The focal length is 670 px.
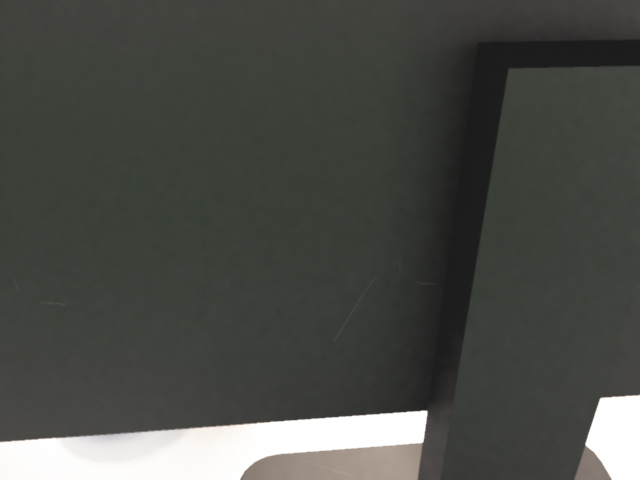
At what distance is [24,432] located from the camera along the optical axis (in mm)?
253

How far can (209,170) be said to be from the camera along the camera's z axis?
20.5cm

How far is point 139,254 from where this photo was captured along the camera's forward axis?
218mm

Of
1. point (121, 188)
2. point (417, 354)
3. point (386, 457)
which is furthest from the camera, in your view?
point (386, 457)

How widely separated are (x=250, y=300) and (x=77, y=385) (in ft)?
0.24

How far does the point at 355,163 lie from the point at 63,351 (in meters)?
0.12

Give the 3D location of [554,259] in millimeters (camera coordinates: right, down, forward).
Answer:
(72, 6, 204)

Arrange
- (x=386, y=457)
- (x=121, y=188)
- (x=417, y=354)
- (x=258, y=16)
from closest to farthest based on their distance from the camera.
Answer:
1. (x=258, y=16)
2. (x=121, y=188)
3. (x=417, y=354)
4. (x=386, y=457)

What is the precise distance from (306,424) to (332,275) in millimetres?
232

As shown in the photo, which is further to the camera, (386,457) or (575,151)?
(386,457)

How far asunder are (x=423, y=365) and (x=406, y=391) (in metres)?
0.01

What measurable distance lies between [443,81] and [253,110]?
0.187 ft

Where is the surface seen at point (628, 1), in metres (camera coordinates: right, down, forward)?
(0.089, -0.069, 0.191)

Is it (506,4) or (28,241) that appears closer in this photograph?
(506,4)

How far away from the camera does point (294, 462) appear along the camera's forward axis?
39.7 centimetres

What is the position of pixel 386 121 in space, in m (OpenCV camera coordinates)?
(0.020, -0.036, 0.203)

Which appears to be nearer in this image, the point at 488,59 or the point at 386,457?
the point at 488,59

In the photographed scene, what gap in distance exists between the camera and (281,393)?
257mm

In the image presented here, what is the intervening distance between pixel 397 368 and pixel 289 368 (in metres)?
0.04

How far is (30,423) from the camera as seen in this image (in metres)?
0.25

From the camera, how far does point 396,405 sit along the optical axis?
0.878ft

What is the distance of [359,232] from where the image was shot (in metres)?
0.22

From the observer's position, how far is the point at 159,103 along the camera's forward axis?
0.630 feet
